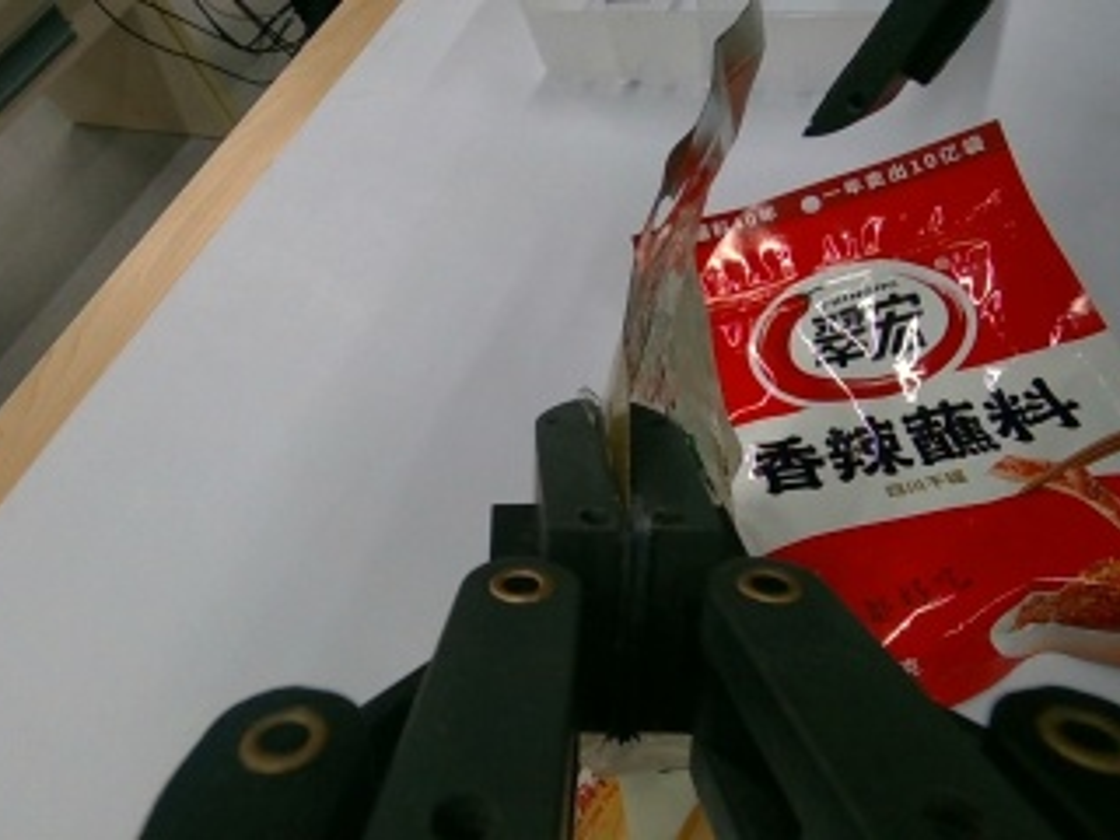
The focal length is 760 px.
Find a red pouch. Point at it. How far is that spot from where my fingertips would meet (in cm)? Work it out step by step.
Where the fingertips would meet: pixel (587, 470), depth ≈ 11.4 cm
Red pouch: pixel (971, 477), depth ≈ 25.8 cm
Forward = object depth - fingertip depth = 25.8 - 11.4 = 14.4 cm
Right of the fingertips ≈ 14.4 cm
Down from the fingertips ≈ 1.2 cm
Distance = √(forward² + right² + down²) = √(14.4² + 14.4² + 1.2²) = 20.4 cm
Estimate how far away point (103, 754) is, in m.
0.30
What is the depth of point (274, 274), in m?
0.43
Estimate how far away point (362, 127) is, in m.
0.49
